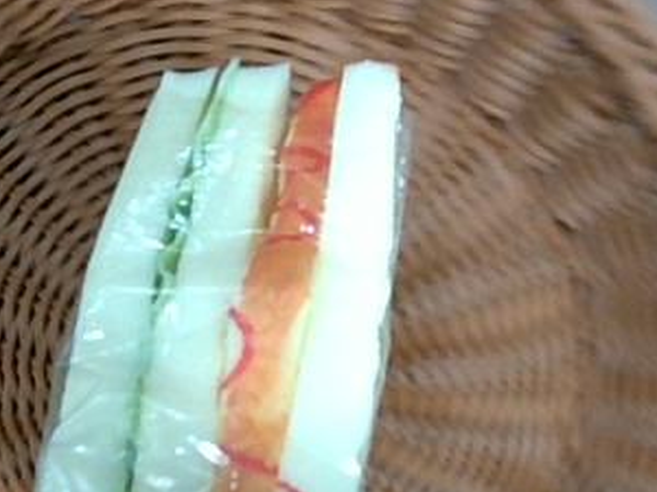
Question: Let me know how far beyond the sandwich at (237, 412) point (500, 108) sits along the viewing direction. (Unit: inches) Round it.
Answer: Just about 5 inches.

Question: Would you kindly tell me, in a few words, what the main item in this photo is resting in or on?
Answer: A brown woven wicker basket

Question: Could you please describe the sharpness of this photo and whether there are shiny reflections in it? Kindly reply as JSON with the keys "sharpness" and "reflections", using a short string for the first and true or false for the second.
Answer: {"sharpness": "somewhat blurry", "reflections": true}

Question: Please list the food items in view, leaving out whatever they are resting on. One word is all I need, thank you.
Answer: Sandwich

